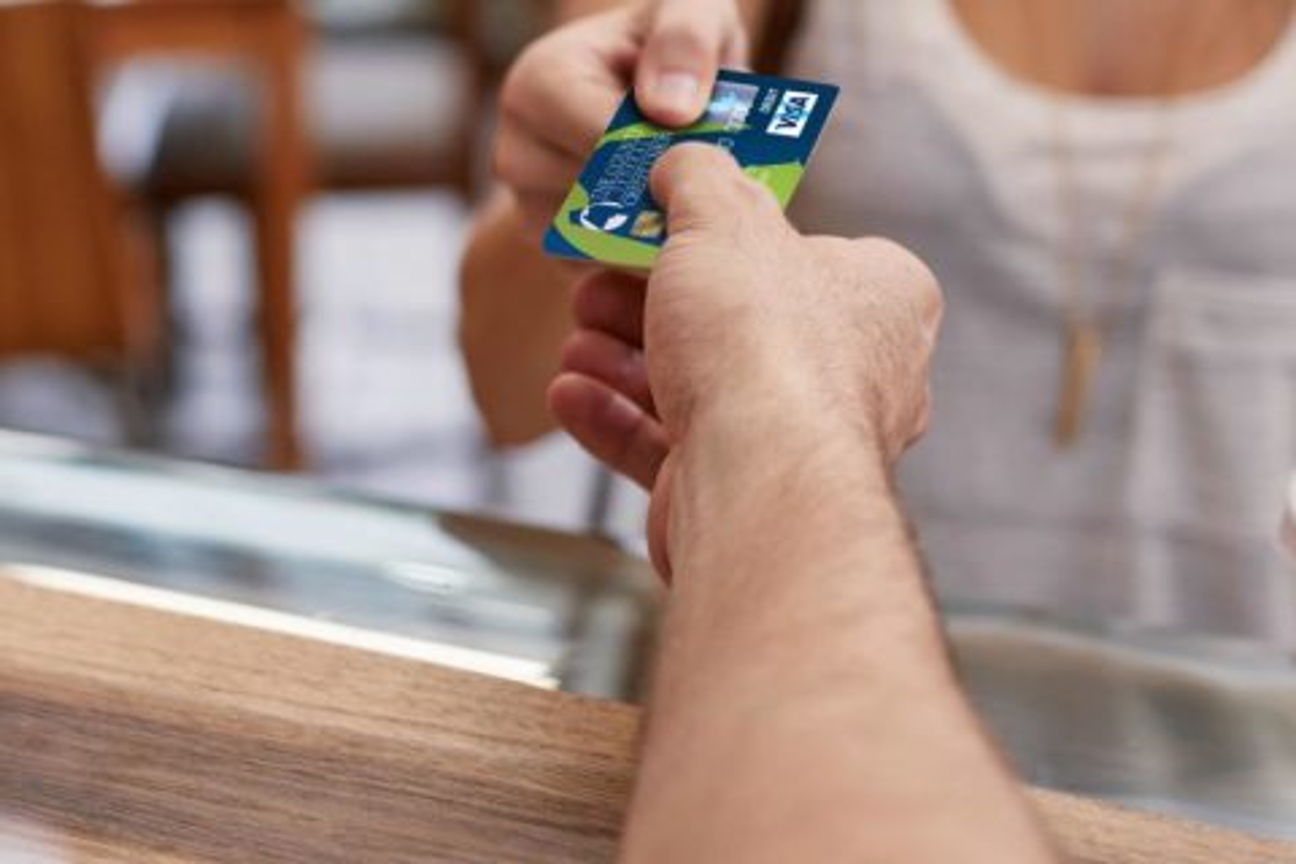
| the credit card at 641,144 distance from viewpoint | 0.87 m |
| distance from camera to pixel 1224,400 | 1.29 m |
| sensor-to-pixel 1248,360 distance | 1.28 m |
| estimated depth of pixel 1024,71 | 1.28 m |
| camera depth of pixel 1073,22 | 1.28 m |
